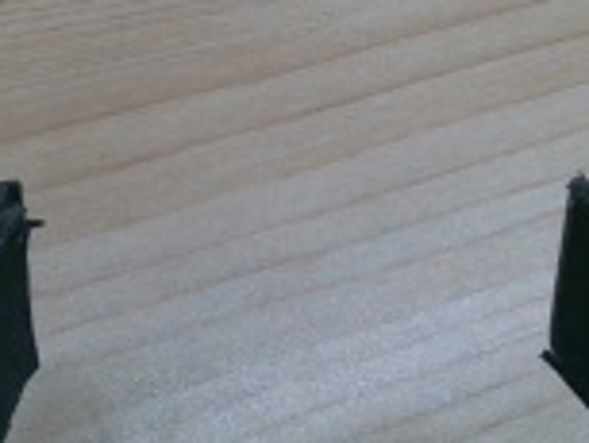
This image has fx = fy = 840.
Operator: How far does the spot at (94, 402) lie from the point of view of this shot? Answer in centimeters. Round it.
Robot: 13
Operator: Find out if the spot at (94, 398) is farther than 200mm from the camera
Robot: No
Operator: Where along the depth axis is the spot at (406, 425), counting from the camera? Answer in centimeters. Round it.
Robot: 14
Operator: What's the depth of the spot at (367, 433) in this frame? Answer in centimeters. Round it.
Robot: 13
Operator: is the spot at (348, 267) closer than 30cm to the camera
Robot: Yes
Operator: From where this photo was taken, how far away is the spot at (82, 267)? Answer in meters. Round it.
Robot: 0.14
